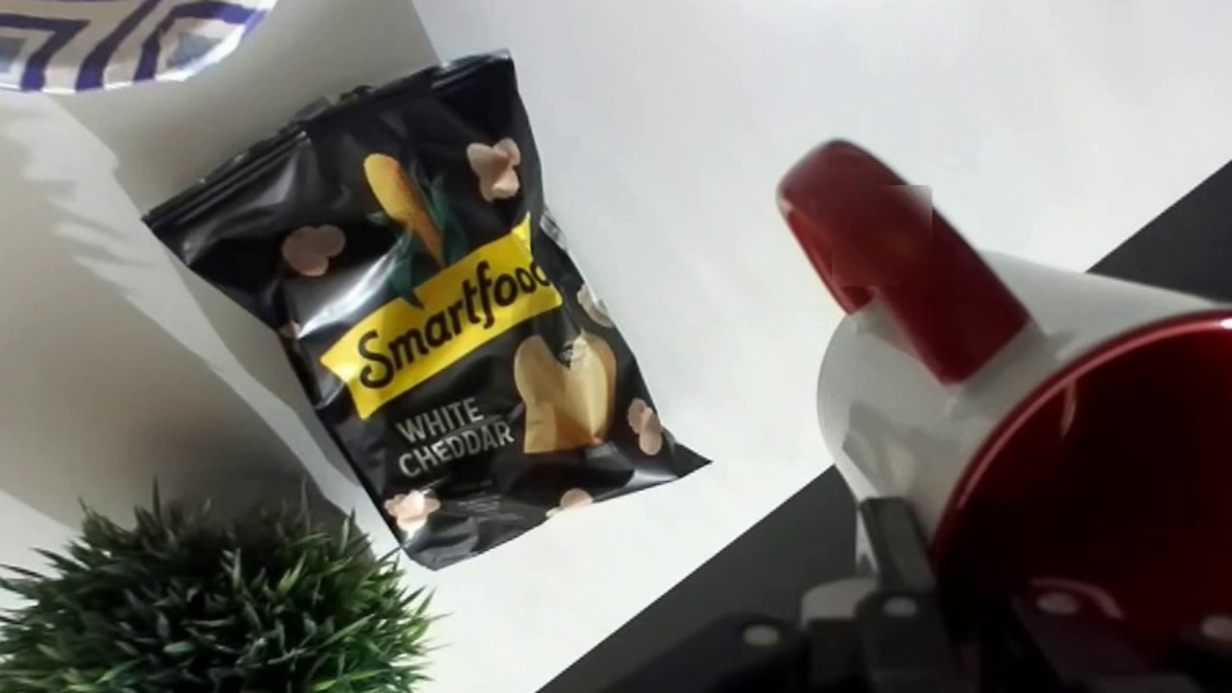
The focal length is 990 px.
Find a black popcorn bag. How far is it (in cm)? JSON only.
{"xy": [372, 233], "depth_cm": 31.7}
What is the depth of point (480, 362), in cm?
34.0
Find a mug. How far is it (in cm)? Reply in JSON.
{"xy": [1147, 446], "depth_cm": 20.8}
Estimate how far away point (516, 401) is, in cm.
34.8
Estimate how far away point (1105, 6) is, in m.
0.348
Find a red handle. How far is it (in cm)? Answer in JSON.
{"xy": [882, 246], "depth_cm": 17.4}
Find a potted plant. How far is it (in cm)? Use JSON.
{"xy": [192, 678], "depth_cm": 28.7}
